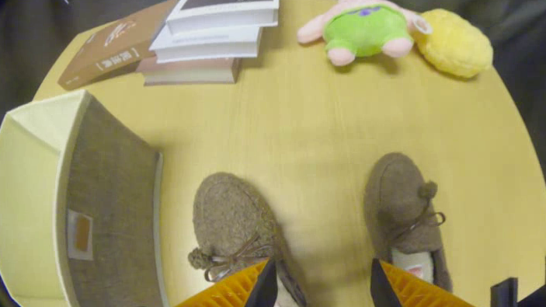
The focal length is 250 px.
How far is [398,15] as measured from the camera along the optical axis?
1.009 feet

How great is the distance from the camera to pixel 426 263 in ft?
0.682

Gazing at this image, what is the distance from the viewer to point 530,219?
0.253 m

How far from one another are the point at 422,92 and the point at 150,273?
0.511 meters

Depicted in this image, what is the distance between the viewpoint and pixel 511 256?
23.3 centimetres

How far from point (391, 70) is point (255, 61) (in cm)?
23.6

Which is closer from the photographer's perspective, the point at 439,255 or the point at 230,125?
the point at 439,255

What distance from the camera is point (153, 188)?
12.04 inches

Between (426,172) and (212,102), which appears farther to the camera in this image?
(212,102)

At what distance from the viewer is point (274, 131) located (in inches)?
13.58

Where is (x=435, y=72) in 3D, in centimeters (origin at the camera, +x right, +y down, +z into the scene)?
(30.0, -18.8, 39.5)

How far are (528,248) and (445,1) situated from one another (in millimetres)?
779

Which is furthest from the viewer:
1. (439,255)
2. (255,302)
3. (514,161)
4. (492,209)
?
(514,161)

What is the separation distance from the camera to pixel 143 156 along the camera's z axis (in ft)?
0.938

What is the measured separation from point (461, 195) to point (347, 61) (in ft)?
0.954

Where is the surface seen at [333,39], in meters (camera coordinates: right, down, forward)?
(0.083, -0.206, 0.353)

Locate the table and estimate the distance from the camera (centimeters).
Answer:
(313,134), 34.0 centimeters

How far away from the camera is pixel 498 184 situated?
0.947 feet
